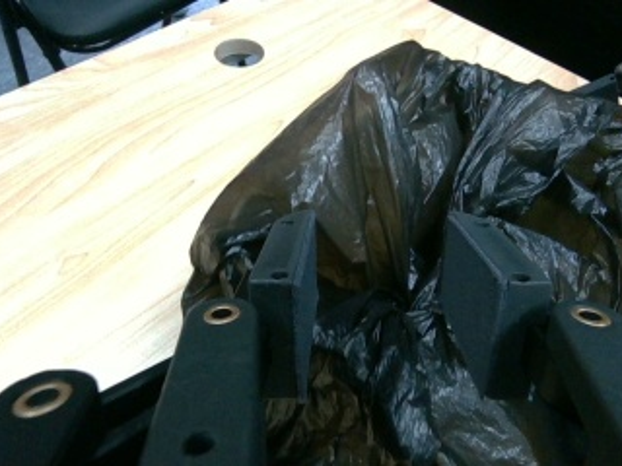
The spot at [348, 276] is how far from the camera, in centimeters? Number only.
14.1
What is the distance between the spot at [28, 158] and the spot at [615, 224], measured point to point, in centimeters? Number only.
39.1
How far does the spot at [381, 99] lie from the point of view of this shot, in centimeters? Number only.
14.9
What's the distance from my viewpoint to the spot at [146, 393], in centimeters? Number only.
6.8
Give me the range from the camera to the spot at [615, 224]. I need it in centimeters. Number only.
14.2
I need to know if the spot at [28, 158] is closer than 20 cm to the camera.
No
